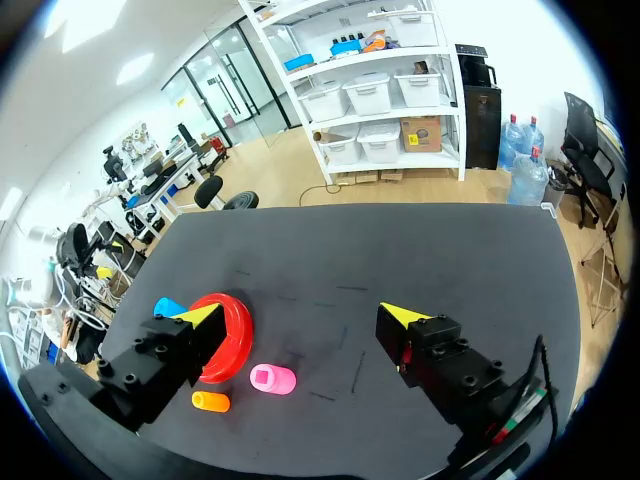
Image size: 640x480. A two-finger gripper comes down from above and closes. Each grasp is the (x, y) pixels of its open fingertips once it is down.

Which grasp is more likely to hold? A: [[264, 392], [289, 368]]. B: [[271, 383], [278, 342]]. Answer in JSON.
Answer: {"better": "A", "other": "finger_hits_object"}

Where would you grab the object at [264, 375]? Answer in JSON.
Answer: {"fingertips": [[272, 400], [279, 359]]}

